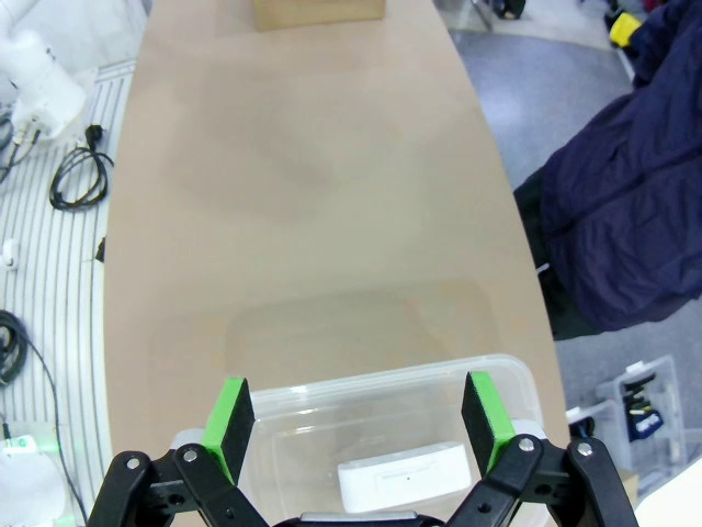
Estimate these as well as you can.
**Question:** how far is it point (672, 267) to the clock at (416, 479)
Measure in millimeters. Answer in JSON.
**Answer:** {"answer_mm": 430}

**Question:** With the clock at (416, 479) as zero, what's the depth of point (36, 70) (millimeters)? Answer in JSON.
**Answer:** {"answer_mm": 192}

**Question:** Is point (672, 267) farther from the camera than point (654, 326), or is it the other way around? Answer in JSON.
**Answer:** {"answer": "point (654, 326)"}

**Question:** need distance point (333, 485) to point (635, 410)
Measure in millimeters. Answer in JSON.
**Answer:** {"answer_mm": 1471}

**Question:** Which would the camera see as farther away: point (635, 410) or point (333, 485)? Answer in JSON.
**Answer:** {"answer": "point (635, 410)"}

